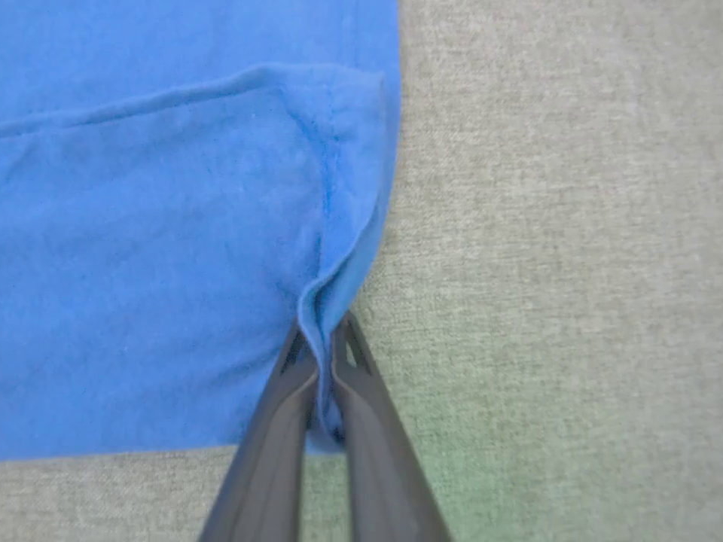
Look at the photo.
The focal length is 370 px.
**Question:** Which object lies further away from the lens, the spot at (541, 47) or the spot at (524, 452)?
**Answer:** The spot at (541, 47), it's more distant.

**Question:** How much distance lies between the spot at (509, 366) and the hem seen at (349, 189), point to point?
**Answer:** Just about 7 centimeters.

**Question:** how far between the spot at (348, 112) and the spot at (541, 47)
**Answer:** About 7 centimeters apart.

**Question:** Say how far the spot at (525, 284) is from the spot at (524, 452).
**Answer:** Approximately 5 centimeters.

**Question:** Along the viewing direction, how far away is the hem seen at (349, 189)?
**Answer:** Estimated at 10 centimeters.

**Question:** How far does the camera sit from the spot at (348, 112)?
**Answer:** Somewhere near 10 centimeters.

